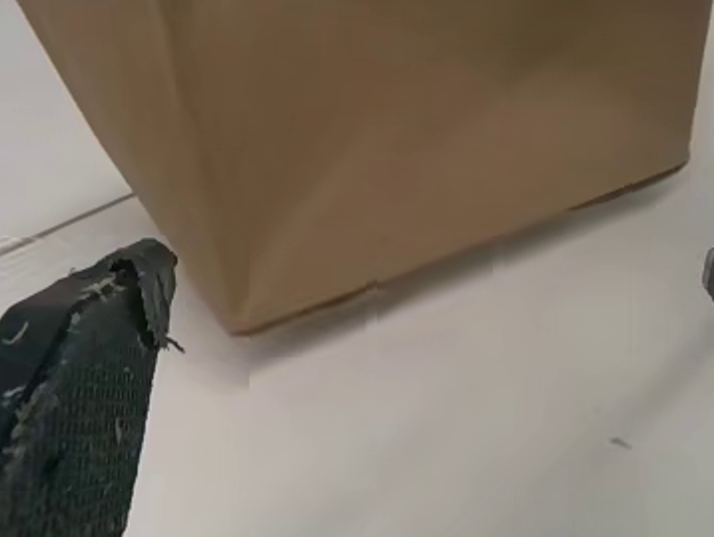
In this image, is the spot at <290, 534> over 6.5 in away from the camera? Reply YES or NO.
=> YES
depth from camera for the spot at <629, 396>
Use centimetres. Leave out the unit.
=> 29.0
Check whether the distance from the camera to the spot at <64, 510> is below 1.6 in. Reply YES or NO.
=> NO
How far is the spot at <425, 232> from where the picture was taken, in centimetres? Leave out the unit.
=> 28.9
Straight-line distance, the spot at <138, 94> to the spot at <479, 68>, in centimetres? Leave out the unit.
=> 11.1
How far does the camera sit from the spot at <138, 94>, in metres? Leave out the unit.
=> 0.228
